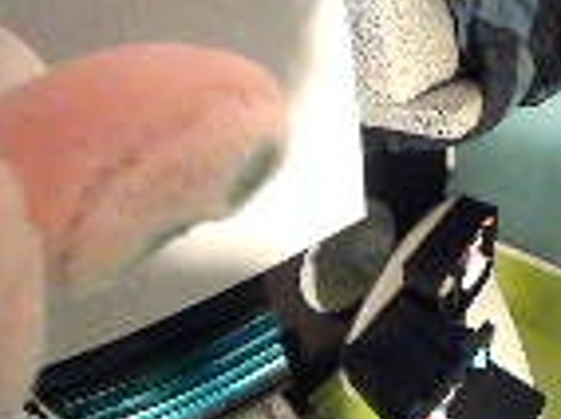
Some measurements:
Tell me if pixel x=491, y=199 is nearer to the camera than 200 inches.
Yes.
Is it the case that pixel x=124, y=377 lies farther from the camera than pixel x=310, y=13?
Yes.
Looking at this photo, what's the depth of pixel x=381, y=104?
Approximately 29 inches.
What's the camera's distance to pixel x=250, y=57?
Approximately 6 inches.
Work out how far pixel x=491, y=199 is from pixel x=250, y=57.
Approximately 83 inches.
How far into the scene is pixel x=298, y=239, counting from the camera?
Approximately 9 inches.
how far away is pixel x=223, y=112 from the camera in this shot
Approximately 6 inches.
